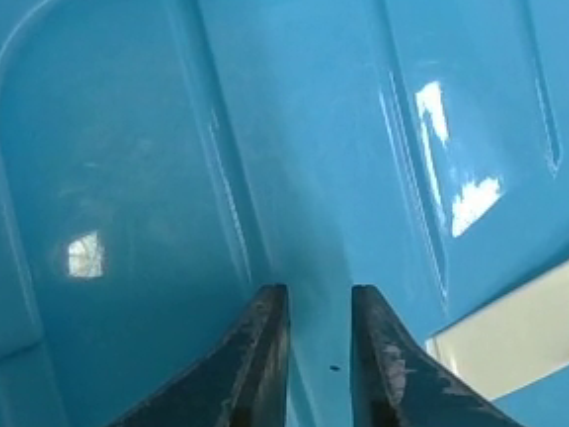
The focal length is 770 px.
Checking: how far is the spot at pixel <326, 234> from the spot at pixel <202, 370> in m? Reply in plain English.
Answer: approx 0.059 metres
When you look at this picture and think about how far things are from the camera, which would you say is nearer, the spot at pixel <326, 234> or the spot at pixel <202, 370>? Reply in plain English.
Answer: the spot at pixel <202, 370>
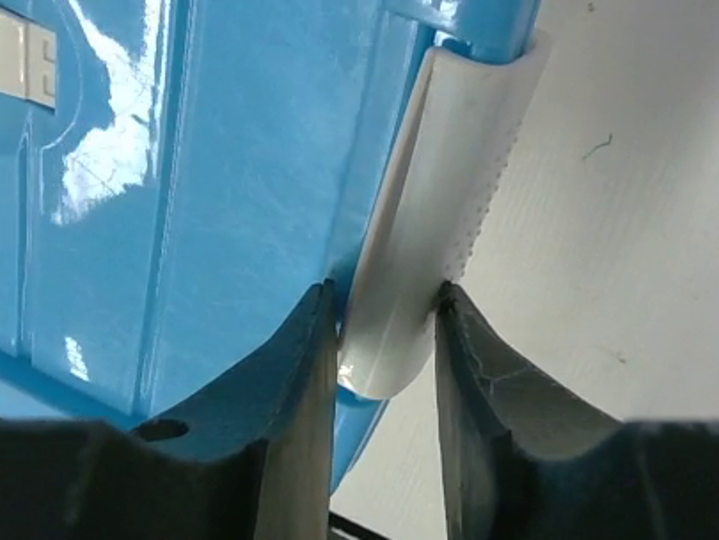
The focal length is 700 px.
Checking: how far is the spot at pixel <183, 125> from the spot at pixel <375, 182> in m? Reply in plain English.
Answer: approx 0.047 metres
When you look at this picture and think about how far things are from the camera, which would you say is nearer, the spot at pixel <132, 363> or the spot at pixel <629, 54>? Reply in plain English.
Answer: the spot at pixel <132, 363>
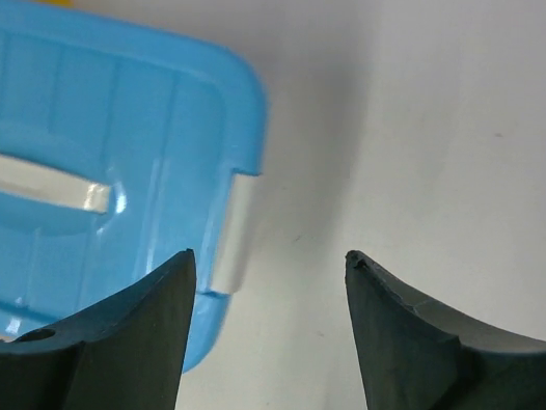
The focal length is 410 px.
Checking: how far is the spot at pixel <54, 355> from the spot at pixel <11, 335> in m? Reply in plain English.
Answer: approx 0.302 metres
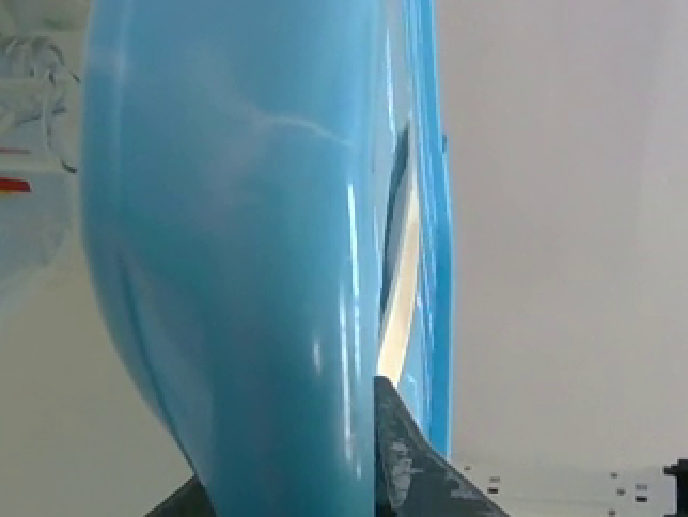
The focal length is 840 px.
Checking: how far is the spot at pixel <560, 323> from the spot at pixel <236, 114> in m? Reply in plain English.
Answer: approx 0.850 metres
